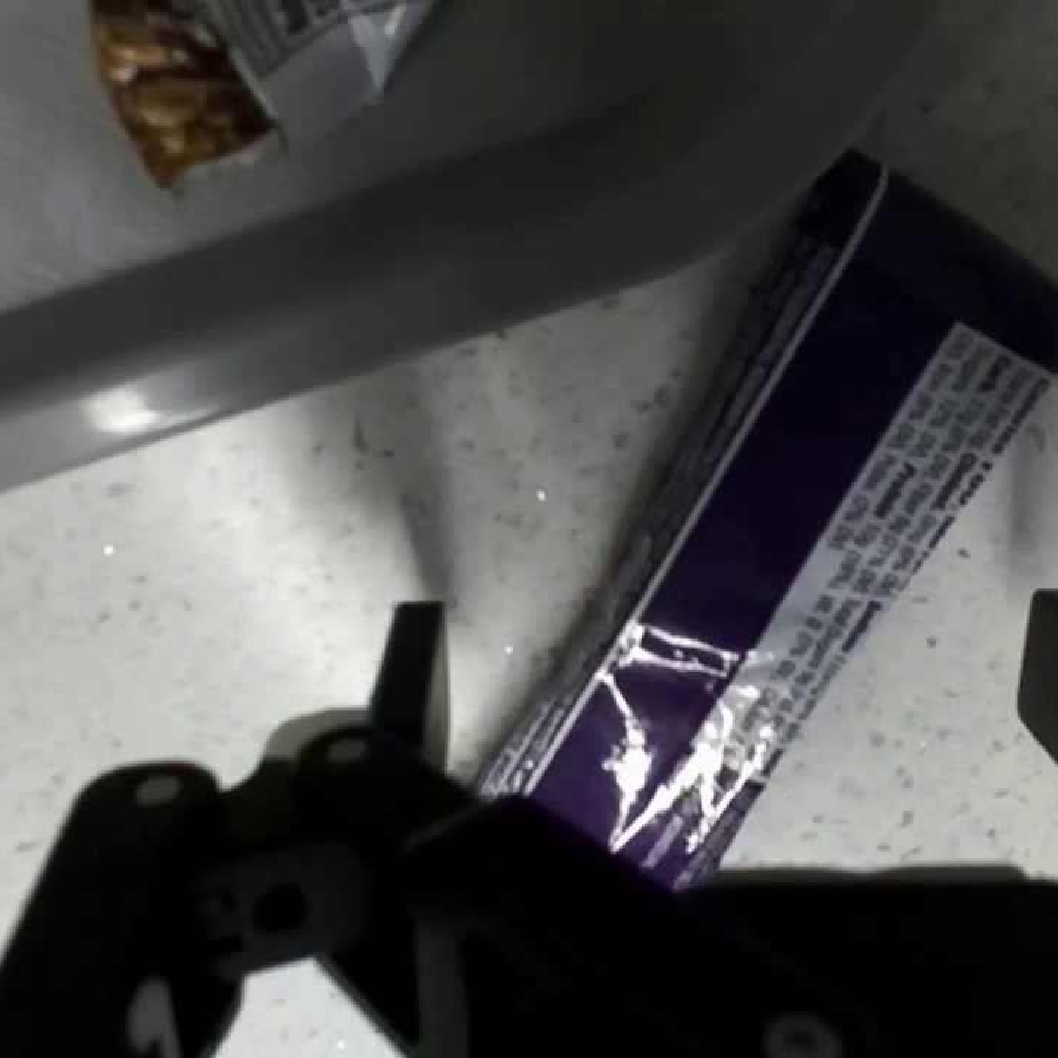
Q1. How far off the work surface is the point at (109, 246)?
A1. Approx. 0.0 cm.

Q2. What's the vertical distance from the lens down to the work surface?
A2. Approx. 15.2 cm.

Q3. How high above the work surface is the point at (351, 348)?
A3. Approx. 1.8 cm.

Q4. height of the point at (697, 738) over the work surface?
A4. Approx. 2.2 cm.

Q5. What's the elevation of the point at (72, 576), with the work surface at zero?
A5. Approx. 0.0 cm.

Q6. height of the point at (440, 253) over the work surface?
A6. Approx. 1.6 cm.

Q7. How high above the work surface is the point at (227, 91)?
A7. Approx. 1.7 cm.

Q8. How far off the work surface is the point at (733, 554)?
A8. Approx. 2.0 cm.

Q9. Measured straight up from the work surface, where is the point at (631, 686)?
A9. Approx. 2.0 cm.

